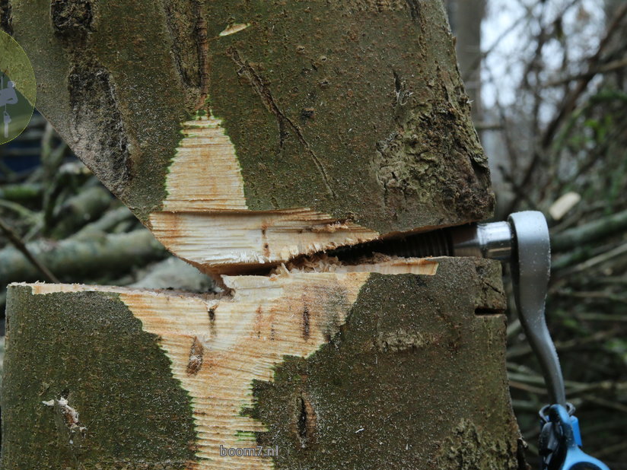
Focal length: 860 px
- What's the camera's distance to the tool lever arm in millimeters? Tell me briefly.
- Roughly 766 millimeters from the viewpoint.
